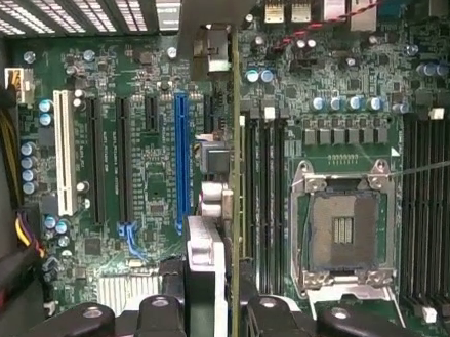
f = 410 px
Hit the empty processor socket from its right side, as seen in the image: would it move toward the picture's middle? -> Yes.
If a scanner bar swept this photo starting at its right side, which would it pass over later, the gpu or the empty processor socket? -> The gpu.
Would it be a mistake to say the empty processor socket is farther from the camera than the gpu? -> No.
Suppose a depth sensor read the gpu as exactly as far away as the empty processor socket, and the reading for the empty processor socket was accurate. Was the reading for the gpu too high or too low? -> Too high.
